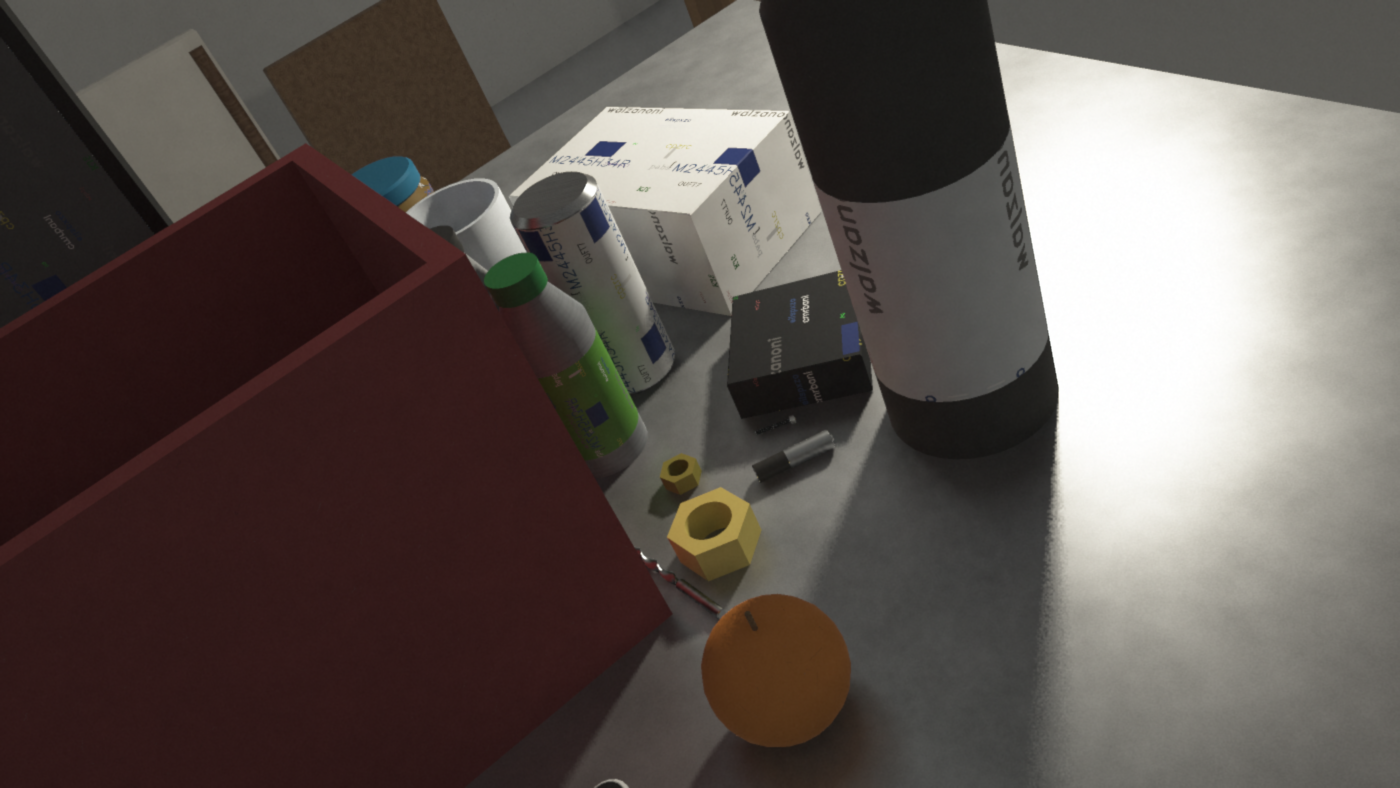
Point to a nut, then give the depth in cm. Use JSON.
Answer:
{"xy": [678, 468], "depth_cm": 61.4}

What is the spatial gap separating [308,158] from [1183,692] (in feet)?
1.488

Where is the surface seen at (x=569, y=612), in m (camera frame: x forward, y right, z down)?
(0.505, -0.059, 0.099)

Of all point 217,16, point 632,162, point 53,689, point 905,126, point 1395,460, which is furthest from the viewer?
point 217,16

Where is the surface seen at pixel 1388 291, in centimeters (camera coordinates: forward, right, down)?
(54.1, 33.4, -5.0)

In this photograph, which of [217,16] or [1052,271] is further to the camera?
[217,16]

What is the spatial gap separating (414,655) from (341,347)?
0.143 metres

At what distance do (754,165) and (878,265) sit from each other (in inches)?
9.23

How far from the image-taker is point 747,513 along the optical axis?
21.63 inches

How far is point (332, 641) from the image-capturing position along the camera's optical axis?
440 mm

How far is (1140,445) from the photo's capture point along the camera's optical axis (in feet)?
1.714

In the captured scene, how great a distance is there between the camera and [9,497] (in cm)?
53.1

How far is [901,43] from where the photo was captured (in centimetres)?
41.5

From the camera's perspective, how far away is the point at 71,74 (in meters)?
2.932

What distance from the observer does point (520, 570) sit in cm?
48.0

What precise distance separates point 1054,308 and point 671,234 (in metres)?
0.231

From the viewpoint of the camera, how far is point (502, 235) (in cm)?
71.1
